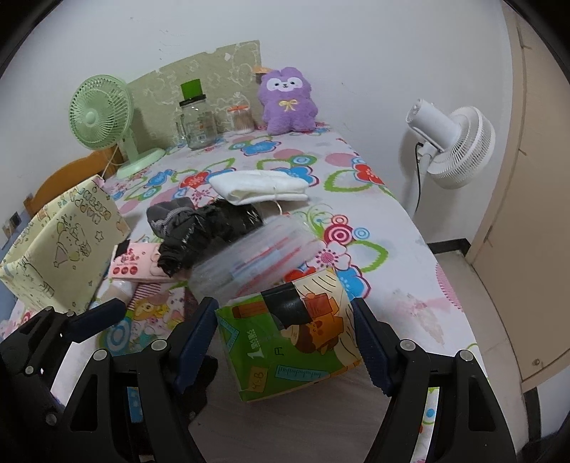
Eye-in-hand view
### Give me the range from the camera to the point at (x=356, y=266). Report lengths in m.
About 0.170 meters.

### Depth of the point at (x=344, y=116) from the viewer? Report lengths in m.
Close to 0.584 meters.

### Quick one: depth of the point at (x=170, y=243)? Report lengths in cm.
Maybe 16.6 centimeters.

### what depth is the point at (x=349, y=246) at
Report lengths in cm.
Approximately 18.8 centimeters.

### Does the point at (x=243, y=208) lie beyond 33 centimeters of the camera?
no

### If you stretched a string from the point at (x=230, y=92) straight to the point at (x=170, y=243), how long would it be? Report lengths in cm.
~57.8 centimeters

